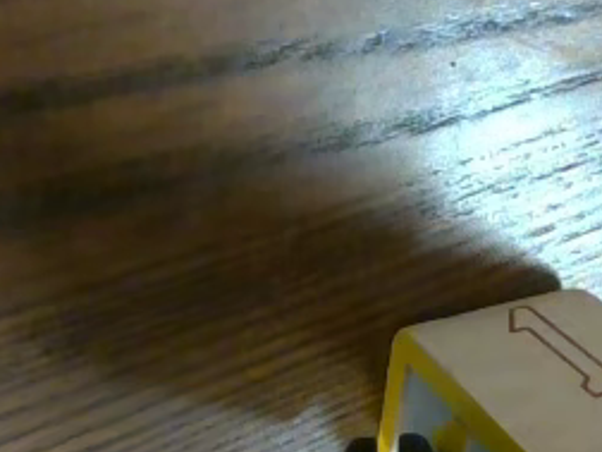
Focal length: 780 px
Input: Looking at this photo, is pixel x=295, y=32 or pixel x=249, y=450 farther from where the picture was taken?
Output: pixel x=249, y=450
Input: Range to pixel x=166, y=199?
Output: 79 mm
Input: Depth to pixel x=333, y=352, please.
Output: 98 mm
